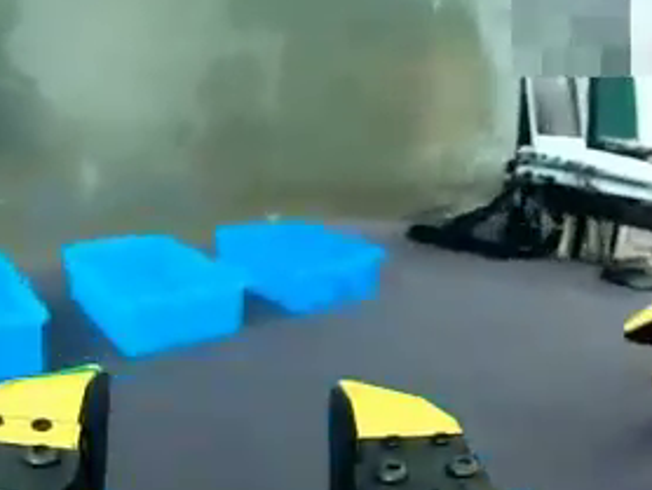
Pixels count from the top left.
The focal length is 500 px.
[request] Which one's further back, the spot at column 223, row 172 or the spot at column 275, row 233?
[reply] the spot at column 223, row 172
[request] Tell me how far into the scene the spot at column 116, row 456 sits, measured from the camera. Answer in cm.
[reply] about 24.7cm
[request] Depth estimate for the desk at column 608, row 184, please. Answer in cm.
[reply] about 66.9cm
